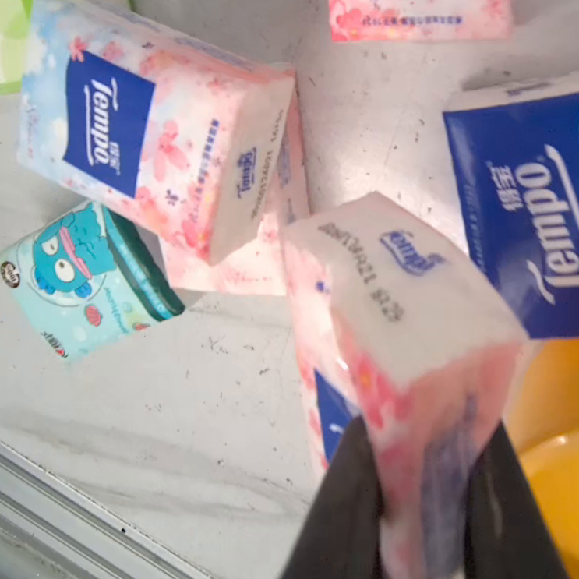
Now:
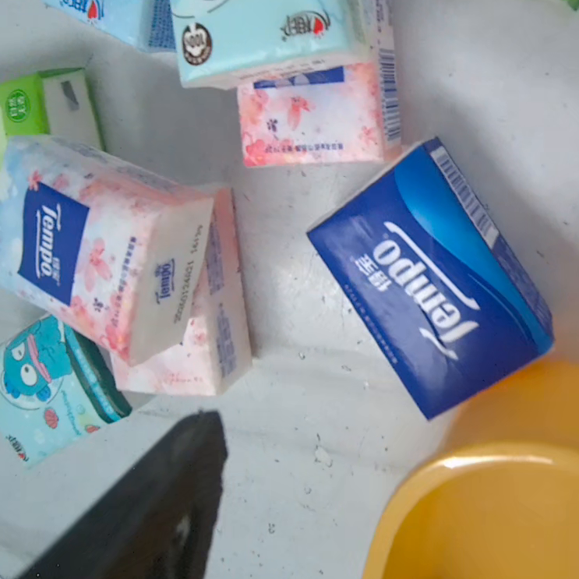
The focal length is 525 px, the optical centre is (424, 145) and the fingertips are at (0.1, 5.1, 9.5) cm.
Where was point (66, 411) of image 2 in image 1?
[111, 308]
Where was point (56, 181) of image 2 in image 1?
[107, 50]
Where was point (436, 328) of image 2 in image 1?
[547, 268]
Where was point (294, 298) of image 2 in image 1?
[365, 195]
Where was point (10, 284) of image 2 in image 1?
[52, 171]
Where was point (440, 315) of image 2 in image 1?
[557, 259]
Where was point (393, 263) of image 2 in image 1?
[534, 189]
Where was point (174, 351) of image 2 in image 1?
[245, 249]
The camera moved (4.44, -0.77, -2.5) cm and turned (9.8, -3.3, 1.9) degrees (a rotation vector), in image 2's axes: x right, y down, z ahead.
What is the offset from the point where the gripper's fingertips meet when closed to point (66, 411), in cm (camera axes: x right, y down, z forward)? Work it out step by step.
Match in image 1: (111, 308)
Lens distortion: small
With the camera's turn undone = (111, 308) rotated by (-9.8, 3.3, -1.9) degrees = (137, 416)
Shift in x = 137 - 66 = 71 px
Pixels from centre = 137 - 424 = -287 px
Depth = (focal length · move right - pixels from centre · move ahead) / shift = (525 · 4.44 - (-287) · (-2.5)) / 71 = (2331 - 717.5) / 71 = 1613.5 / 71 = 22.7 cm
Right of the camera ≈ -15.5 cm
Down from the camera ≈ 10.7 cm
Offset = (right, down, depth) - fingertips = (-15.5, 10.7, 22.7) - (0.1, 5.1, 9.5) = (-15.6, 5.6, 13.2) cm
Between the fingers? no
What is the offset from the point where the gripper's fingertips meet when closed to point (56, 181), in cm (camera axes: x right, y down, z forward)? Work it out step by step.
Match in image 1: (107, 50)
Lens distortion: small
With the camera's turn undone = (107, 50) rotated by (-9.8, 3.3, -1.9) degrees = (150, 152)
Shift in x = 150 - 56 = 94 px
Pixels from centre = 150 - 424 = -274 px
Depth = (focal length · move right - pixels from centre · move ahead) / shift = (525 · 4.44 - (-274) · (-2.5)) / 94 = (2331 - 685) / 94 = 1646 / 94 = 17.5 cm
Right of the camera = (x - centre x) · depth / focal length = (56 - 424) · 17.5 / 525 = -12.3 cm
Down from the camera = (y - centre y) · depth / focal length = (181 - 145) · 17.5 / 525 = 1.2 cm
Offset = (right, down, depth) - fingertips = (-12.3, 1.2, 17.5) - (0.1, 5.1, 9.5) = (-12.4, -3.9, 8.0) cm
Between the fingers? no
